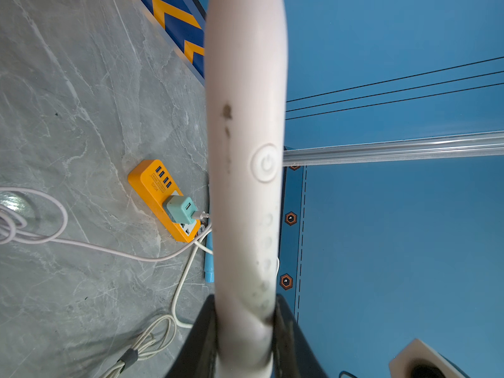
A gripper closing on the teal plug @ (180,206) needs an opening of about 4.7 centimeters.
The z-distance from the camera to the orange power strip @ (151,180) is 33.0 centimeters.
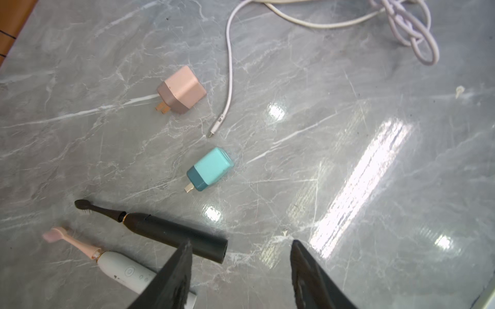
A gripper closing on the teal plug adapter @ (214,165) needs an opening of about 2.8 centimeters.
The z-distance from the camera to the teal plug adapter @ (214,165) is 18.7 centimeters.
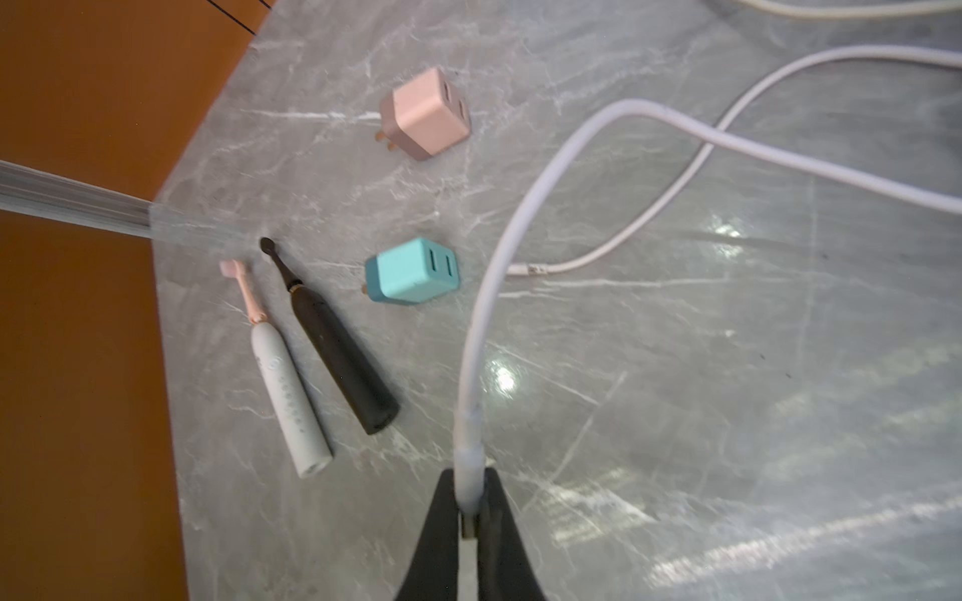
A gripper closing on the plug @ (426,121) needs an opening of about 5.4 centimeters.
The z-distance from the camera to the plug @ (426,121) is 20.7 centimeters.
